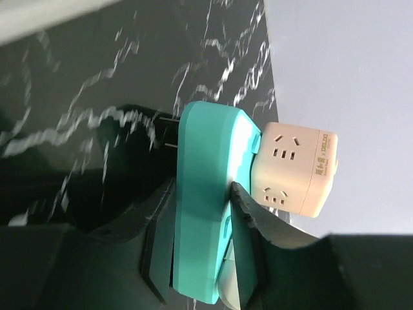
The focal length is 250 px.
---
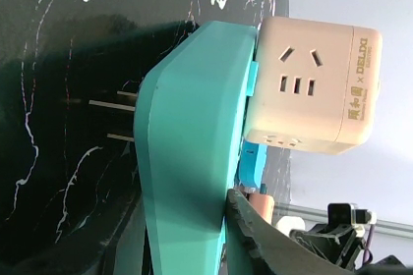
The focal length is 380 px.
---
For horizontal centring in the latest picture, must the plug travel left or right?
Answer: left
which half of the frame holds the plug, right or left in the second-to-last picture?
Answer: right
